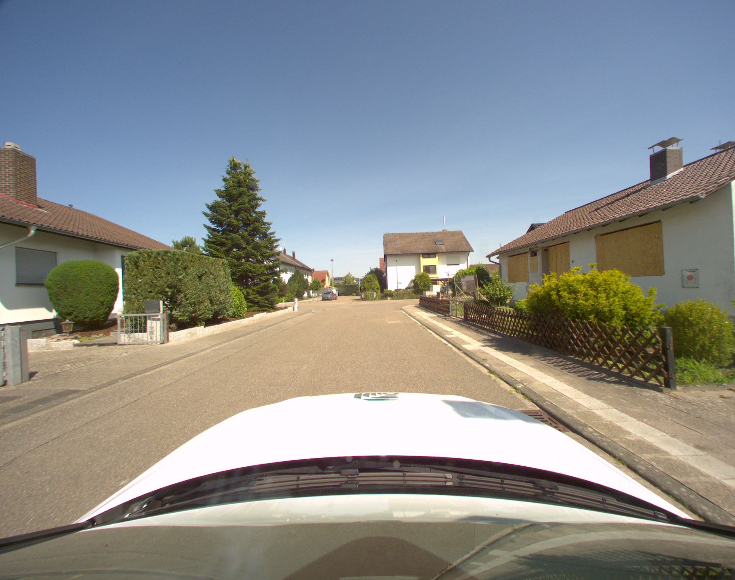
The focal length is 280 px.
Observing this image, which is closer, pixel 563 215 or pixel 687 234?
pixel 687 234

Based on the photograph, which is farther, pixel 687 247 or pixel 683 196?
pixel 687 247

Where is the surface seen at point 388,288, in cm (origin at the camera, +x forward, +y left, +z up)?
(4306, -253, -7)

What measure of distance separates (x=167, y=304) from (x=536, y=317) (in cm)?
1153

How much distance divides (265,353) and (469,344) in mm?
5086

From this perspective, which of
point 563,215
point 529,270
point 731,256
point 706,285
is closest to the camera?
point 731,256

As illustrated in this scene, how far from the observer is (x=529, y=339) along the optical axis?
22.6ft

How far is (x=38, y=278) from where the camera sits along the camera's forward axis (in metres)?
9.60

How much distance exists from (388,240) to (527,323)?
39.8 metres

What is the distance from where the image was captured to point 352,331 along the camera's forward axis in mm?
9588

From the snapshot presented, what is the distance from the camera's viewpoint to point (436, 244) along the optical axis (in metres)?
43.6

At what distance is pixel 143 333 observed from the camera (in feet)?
28.2

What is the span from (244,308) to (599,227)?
52.4 feet

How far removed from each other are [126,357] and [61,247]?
25.5 feet

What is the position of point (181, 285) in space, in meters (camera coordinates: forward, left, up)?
(9.17, 6.38, 0.11)

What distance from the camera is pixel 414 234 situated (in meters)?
47.0

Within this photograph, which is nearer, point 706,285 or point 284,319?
point 706,285

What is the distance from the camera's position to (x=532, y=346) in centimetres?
647

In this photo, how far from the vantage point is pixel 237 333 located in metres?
10.1

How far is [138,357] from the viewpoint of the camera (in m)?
6.51

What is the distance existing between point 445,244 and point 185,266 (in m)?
38.8

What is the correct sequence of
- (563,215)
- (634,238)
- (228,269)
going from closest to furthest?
(634,238)
(228,269)
(563,215)

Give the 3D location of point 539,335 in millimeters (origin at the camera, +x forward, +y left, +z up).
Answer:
(6424, -3893, -1092)
